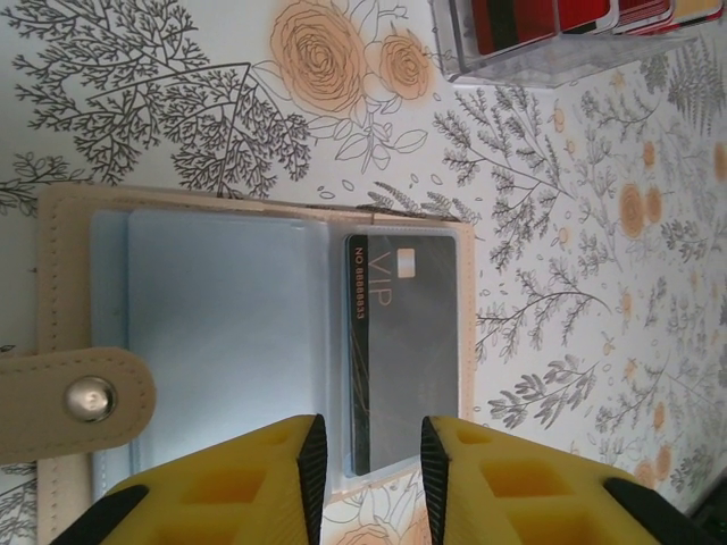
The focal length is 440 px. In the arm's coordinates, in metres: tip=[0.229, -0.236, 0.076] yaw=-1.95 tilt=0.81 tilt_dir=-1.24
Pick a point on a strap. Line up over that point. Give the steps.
Strap: pixel (86, 400)
Spot straight below the gripper: (267, 392)
Error right in the picture ~ -0.049 m
Error up in the picture ~ 0.010 m
Picture right, in the arm's axes = (cos(yaw), sin(yaw)) = (cos(-1.95), sin(-1.95)) = (-0.370, -0.929)
Picture up, in the arm's axes = (-sin(yaw), cos(yaw)) = (0.929, -0.370)
Move = error right * picture right + error up * picture up = -0.049 * (-0.370, -0.929) + 0.010 * (0.929, -0.370) = (0.027, 0.042) m
New position = tip + move = (0.229, -0.236) + (0.027, 0.042) = (0.256, -0.194) m
Distance to move = sqrt(0.027**2 + 0.042**2) = 0.050 m
Lined up before the move (within 0.02 m)? 0.050 >= 0.02, so no
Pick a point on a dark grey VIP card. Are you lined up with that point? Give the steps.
Dark grey VIP card: pixel (402, 275)
Spot straight below the gripper: (267, 392)
Error right in the picture ~ 0.054 m
Error up in the picture ~ 0.038 m
Picture right, in the arm's axes = (cos(yaw), sin(yaw)) = (cos(-1.95), sin(-1.95)) = (-0.370, -0.929)
Picture up, in the arm's axes = (-sin(yaw), cos(yaw)) = (0.929, -0.370)
Move = error right * picture right + error up * picture up = 0.054 * (-0.370, -0.929) + 0.038 * (0.929, -0.370) = (0.015, -0.064) m
New position = tip + move = (0.229, -0.236) + (0.015, -0.064) = (0.244, -0.300) m
Distance to move = sqrt(0.015**2 + (-0.064)**2) = 0.066 m
Lined up (within 0.02 m)? 0.066 >= 0.02, so no
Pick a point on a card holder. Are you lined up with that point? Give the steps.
Card holder: pixel (66, 210)
Spot straight below the gripper: (267, 392)
Error right in the picture ~ -0.051 m
Error up in the picture ~ 0.053 m
Picture right, in the arm's axes = (cos(yaw), sin(yaw)) = (cos(-1.95), sin(-1.95)) = (-0.370, -0.929)
Picture up, in the arm's axes = (-sin(yaw), cos(yaw)) = (0.929, -0.370)
Move = error right * picture right + error up * picture up = -0.051 * (-0.370, -0.929) + 0.053 * (0.929, -0.370) = (0.068, 0.028) m
New position = tip + move = (0.229, -0.236) + (0.068, 0.028) = (0.297, -0.208) m
Distance to move = sqrt(0.068**2 + 0.028**2) = 0.074 m
Lined up (within 0.02 m)? 0.074 >= 0.02, so no
